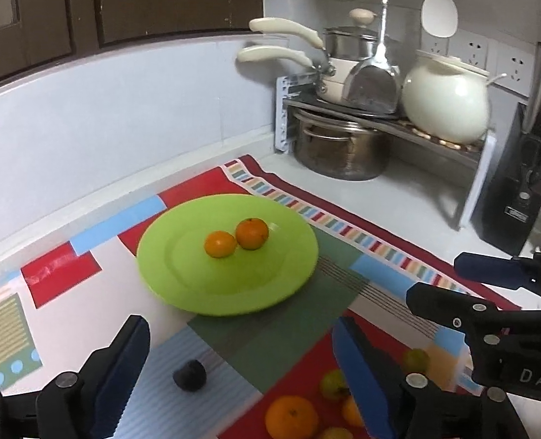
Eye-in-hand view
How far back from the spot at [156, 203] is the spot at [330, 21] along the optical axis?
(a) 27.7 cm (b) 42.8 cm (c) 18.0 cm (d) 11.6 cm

d

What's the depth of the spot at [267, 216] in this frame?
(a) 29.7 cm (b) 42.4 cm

b

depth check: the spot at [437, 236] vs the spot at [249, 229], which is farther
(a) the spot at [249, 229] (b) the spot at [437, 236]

b

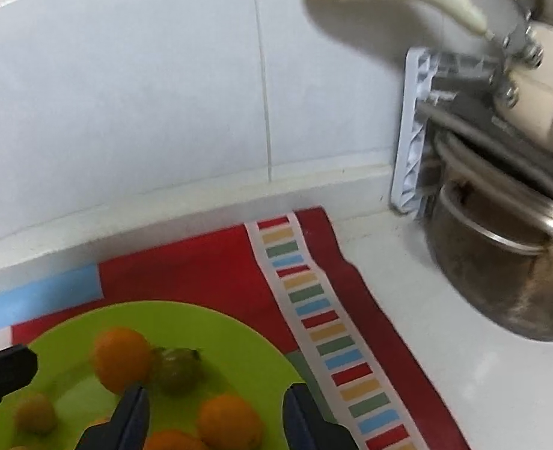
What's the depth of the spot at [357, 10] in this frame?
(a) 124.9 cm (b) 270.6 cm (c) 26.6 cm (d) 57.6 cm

c

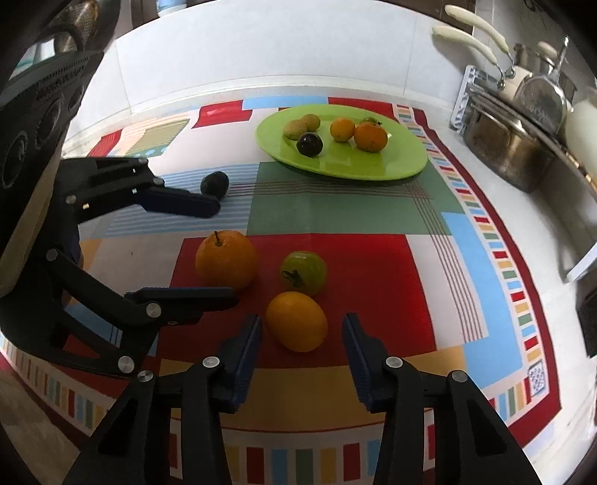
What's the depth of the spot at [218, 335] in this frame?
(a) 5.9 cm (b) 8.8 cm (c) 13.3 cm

c

